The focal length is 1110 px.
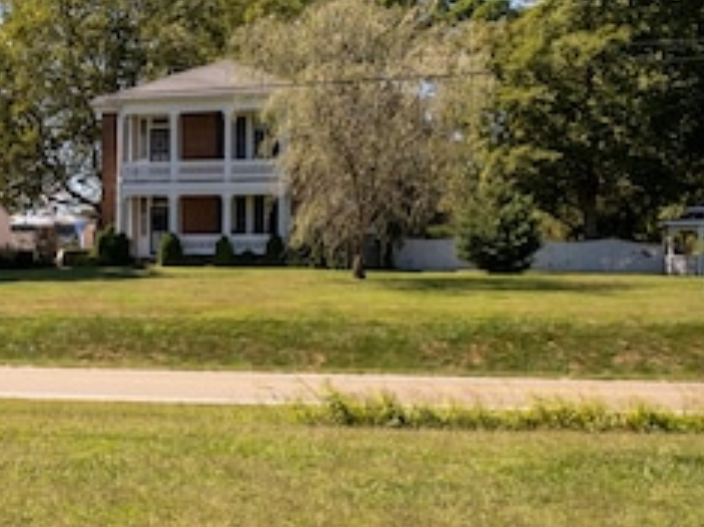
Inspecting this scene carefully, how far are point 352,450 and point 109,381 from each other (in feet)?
23.9

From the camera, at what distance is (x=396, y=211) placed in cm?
3094

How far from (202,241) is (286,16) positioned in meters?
17.1

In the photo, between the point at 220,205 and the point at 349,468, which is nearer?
the point at 349,468

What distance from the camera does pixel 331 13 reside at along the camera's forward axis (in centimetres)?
3116

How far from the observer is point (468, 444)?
449 inches

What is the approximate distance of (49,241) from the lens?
4742cm

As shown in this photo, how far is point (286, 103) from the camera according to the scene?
3075 centimetres

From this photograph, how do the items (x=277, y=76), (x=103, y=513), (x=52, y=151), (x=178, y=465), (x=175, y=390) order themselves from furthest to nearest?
(x=52, y=151)
(x=277, y=76)
(x=175, y=390)
(x=178, y=465)
(x=103, y=513)

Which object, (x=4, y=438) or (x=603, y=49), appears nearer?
(x=4, y=438)

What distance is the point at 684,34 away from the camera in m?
42.9

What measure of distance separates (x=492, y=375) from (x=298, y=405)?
21.5 feet

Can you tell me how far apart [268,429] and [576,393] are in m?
6.00

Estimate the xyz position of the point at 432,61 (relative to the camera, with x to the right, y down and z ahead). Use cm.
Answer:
(207, -543, 3093)

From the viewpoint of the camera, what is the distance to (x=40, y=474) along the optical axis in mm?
8701

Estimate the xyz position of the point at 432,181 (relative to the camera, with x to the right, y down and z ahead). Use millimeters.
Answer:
(2084, -2220, 31076)

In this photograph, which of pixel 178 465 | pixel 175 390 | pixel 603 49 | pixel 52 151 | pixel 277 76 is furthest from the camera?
pixel 52 151

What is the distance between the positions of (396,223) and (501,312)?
906 centimetres

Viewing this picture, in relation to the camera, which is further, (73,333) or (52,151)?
(52,151)

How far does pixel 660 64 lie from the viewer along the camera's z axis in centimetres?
4245

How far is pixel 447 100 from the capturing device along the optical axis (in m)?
31.0

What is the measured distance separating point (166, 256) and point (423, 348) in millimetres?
21831

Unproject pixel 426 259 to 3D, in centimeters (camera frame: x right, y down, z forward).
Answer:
(266, -16, 4285)
